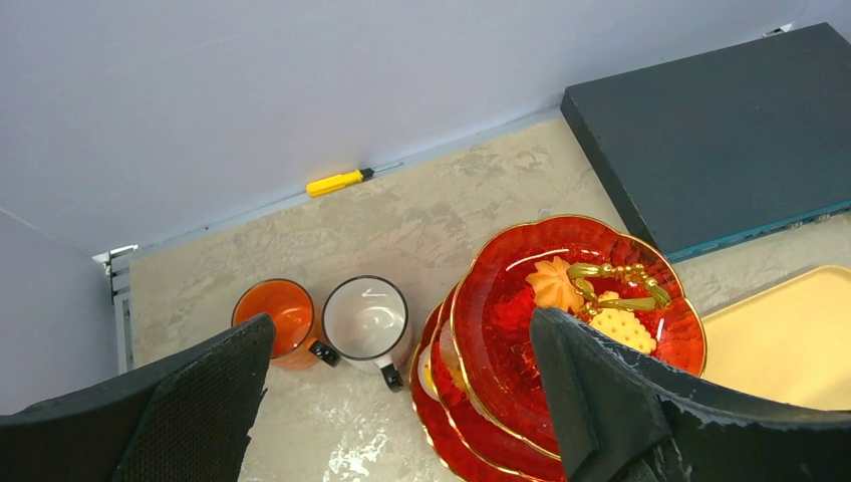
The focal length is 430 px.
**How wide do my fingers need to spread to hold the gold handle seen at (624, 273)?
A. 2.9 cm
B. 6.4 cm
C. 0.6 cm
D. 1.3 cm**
A

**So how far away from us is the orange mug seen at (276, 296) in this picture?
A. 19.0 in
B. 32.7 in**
A

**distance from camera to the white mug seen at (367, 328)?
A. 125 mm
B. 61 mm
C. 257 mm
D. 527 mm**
D

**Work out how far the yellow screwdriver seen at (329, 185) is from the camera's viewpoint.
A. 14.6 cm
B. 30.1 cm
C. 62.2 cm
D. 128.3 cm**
C

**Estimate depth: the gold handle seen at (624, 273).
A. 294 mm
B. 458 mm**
A

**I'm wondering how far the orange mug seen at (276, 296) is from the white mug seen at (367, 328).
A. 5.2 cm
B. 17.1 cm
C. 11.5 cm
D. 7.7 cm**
C

